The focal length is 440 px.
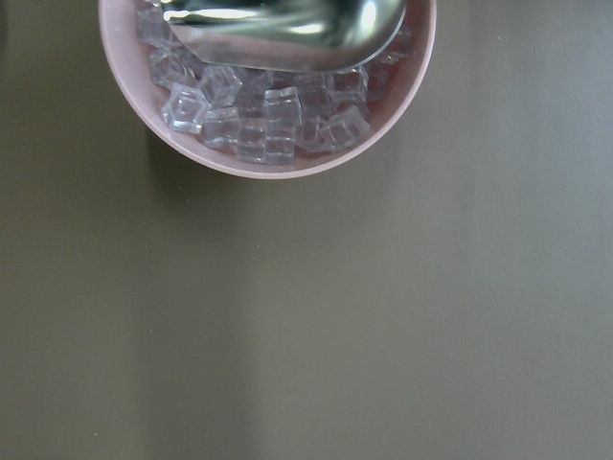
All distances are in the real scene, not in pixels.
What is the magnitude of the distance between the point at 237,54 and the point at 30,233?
0.223 meters

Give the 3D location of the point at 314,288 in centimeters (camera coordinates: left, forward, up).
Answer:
(-0.6, 35.9, -4.9)

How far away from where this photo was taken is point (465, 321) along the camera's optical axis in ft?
1.189

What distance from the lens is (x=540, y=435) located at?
0.364m

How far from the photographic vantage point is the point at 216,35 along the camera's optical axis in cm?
27.1

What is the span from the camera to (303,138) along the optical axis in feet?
0.995

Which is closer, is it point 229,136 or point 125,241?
point 229,136

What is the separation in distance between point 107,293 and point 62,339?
0.051 m

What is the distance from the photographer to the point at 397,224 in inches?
14.19

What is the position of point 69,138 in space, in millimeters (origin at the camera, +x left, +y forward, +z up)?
(190, 353, 72)

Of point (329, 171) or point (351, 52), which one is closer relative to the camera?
point (351, 52)

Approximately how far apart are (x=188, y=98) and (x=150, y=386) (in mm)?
228

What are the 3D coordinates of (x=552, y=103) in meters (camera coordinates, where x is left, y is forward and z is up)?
(-0.201, 0.363, 0.102)

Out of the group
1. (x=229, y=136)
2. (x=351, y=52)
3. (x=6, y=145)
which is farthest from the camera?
(x=6, y=145)

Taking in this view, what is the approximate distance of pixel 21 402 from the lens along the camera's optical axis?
1.160 feet

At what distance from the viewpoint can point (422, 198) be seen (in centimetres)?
36.1

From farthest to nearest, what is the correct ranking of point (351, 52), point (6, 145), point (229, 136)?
point (6, 145) > point (229, 136) > point (351, 52)

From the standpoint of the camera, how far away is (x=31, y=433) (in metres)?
0.354

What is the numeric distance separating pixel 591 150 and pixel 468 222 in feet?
0.388

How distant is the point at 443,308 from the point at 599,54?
24.6cm

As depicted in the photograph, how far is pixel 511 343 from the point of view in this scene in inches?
14.30

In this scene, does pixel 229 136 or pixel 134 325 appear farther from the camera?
pixel 134 325

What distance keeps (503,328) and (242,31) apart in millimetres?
299
